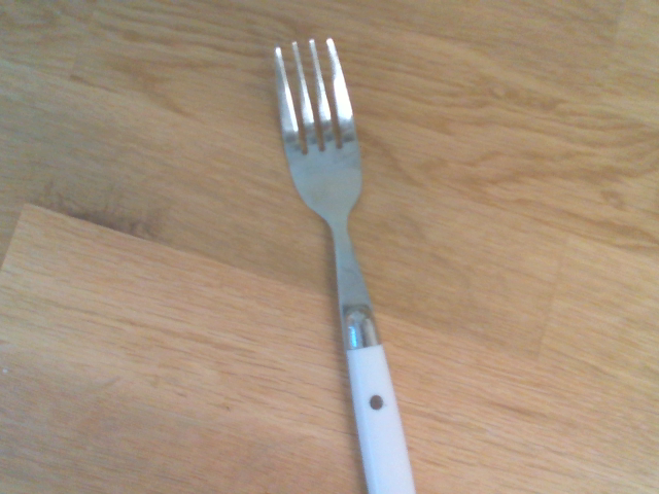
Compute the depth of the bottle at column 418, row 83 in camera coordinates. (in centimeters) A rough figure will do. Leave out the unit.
no bottle visible
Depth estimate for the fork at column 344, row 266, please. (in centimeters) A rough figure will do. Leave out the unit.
23
